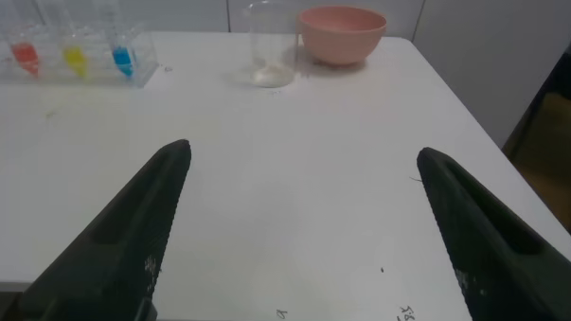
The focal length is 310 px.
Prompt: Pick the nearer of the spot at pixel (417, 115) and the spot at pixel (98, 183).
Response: spot at pixel (98, 183)

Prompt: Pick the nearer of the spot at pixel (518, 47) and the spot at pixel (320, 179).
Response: spot at pixel (320, 179)

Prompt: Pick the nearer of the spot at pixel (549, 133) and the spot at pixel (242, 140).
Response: spot at pixel (242, 140)

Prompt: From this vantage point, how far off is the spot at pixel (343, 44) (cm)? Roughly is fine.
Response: 48

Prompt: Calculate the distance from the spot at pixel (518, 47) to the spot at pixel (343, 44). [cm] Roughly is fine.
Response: 49

